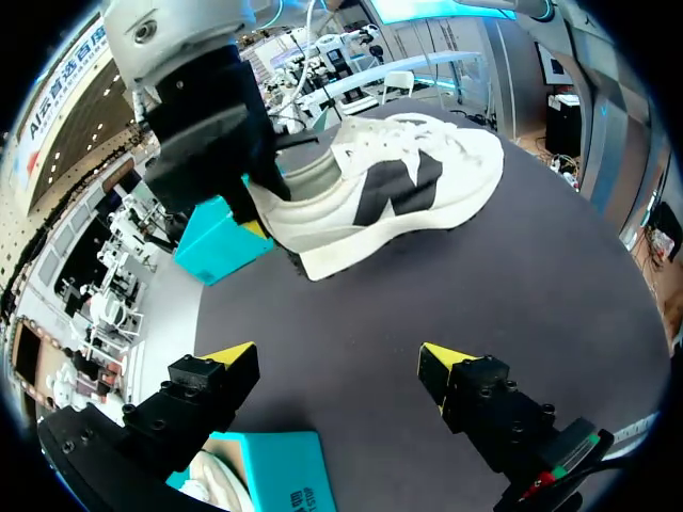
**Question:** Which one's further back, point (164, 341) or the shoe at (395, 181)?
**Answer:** point (164, 341)

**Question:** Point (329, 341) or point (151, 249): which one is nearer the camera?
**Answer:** point (329, 341)

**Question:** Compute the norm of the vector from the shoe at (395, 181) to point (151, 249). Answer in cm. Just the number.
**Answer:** 614.7

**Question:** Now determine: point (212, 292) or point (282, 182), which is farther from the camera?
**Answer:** point (212, 292)

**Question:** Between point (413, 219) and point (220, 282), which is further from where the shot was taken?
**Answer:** point (220, 282)

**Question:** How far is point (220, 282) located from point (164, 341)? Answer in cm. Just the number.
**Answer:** 258.0

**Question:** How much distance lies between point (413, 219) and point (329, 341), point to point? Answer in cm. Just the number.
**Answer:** 22.9

